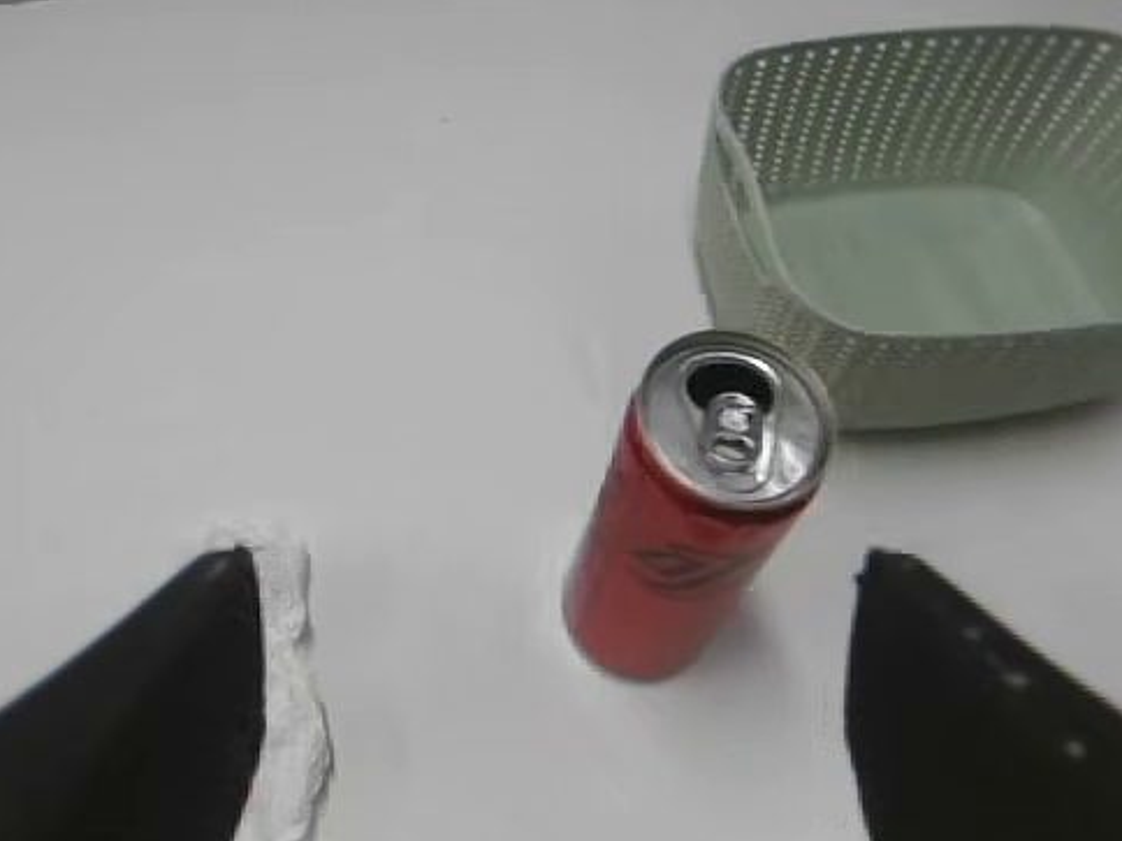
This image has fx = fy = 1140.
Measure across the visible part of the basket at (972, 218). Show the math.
True size ≈ 16.3 cm
Edges: (969, 29), (1000, 415)
Size in the image = √((1000 - 969)² + (415 - 29)²) = 387 px
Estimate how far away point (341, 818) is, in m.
0.362
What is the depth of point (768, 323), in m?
0.412
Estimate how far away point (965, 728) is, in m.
0.092
